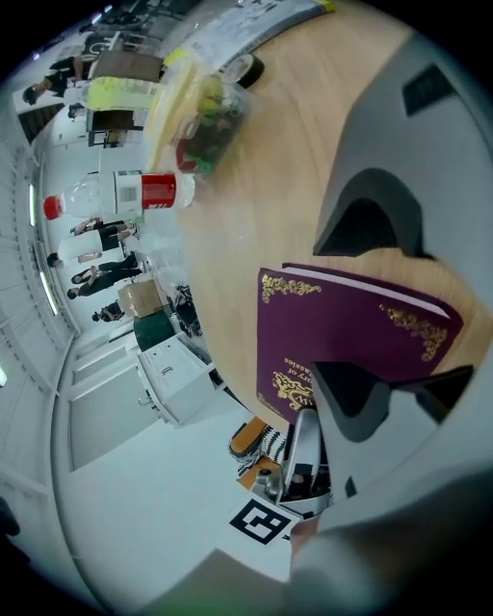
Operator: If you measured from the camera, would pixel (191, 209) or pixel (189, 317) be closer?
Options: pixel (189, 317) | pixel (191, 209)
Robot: pixel (191, 209)
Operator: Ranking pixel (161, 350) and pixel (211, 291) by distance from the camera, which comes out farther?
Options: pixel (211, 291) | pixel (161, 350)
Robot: pixel (161, 350)
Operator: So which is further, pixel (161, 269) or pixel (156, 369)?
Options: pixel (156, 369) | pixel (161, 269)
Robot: pixel (161, 269)
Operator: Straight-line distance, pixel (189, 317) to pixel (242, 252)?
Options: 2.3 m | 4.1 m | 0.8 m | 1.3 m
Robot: 1.3 m
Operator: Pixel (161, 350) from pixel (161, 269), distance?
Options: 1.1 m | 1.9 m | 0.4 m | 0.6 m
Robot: 1.1 m
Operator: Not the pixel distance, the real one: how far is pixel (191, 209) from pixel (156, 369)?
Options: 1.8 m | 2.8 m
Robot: 1.8 m
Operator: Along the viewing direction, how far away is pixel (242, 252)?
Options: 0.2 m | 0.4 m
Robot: 0.2 m
